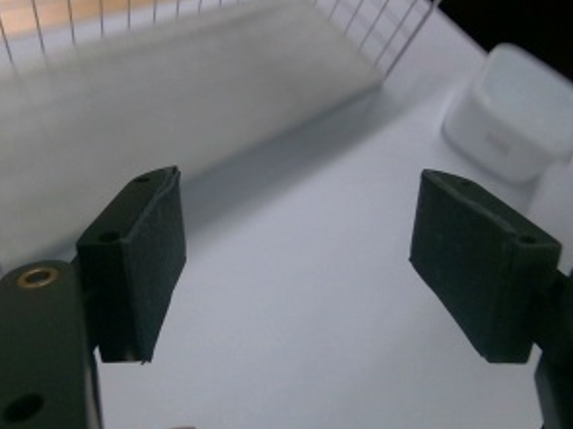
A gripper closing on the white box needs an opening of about 112 millimeters.
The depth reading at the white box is 392 millimeters.
